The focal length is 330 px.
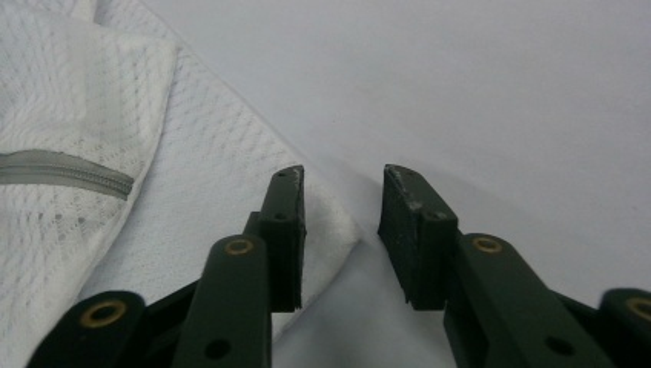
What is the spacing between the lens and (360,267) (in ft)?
0.357

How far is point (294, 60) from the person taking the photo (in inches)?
5.67

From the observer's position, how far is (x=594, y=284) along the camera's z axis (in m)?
0.097

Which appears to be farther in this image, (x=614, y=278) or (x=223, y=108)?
(x=223, y=108)

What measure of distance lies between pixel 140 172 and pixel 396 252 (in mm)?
97

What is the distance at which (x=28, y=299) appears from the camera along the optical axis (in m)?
0.103

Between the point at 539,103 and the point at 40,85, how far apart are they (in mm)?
199

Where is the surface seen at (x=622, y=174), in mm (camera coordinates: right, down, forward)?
(95, -3, 106)

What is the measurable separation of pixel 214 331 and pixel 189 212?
0.069 meters

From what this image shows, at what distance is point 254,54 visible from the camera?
0.149 metres

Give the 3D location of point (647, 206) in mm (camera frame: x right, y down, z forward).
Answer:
(99, 7, 102)

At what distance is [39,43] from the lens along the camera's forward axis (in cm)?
14.3

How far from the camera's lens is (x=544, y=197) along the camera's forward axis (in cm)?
10.8

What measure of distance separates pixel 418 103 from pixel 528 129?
0.039 m

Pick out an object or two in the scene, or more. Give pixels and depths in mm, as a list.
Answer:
- zipper (68, 172): 116 mm

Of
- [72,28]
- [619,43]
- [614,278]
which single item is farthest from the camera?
[72,28]

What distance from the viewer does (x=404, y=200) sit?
7.9 cm
